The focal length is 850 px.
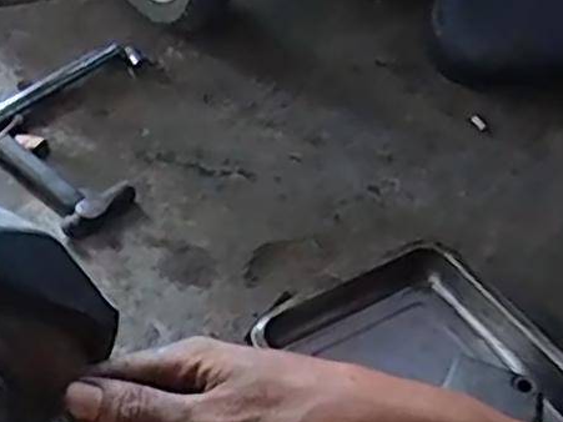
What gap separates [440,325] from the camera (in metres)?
0.989

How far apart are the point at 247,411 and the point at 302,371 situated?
0.089ft

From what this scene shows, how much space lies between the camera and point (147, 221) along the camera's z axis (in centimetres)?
107.9

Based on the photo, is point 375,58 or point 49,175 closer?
point 49,175

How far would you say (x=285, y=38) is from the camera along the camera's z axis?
4.404 feet

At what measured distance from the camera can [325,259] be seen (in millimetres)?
1055

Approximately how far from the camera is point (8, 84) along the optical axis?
4.025 ft

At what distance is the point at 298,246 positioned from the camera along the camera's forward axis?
1.066 m

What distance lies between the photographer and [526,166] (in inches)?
47.12

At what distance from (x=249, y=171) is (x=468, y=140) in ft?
1.035

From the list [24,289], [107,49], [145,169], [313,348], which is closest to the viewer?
[24,289]

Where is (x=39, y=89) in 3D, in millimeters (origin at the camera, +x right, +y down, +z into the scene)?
(-357, -180, 1219)

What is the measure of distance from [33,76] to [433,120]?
604 mm

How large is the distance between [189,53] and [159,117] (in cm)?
14.9

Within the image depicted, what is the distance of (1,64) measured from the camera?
126.4 centimetres

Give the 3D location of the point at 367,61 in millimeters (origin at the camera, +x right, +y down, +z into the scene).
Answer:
(133, -234, 1355)

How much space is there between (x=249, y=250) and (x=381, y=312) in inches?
6.98

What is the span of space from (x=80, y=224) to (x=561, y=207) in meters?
0.608

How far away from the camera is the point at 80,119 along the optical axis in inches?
47.19

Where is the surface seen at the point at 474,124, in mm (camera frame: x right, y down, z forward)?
(274, -124, 1258)

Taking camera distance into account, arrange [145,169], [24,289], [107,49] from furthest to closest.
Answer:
[107,49] > [145,169] > [24,289]

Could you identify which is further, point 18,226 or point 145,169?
point 145,169
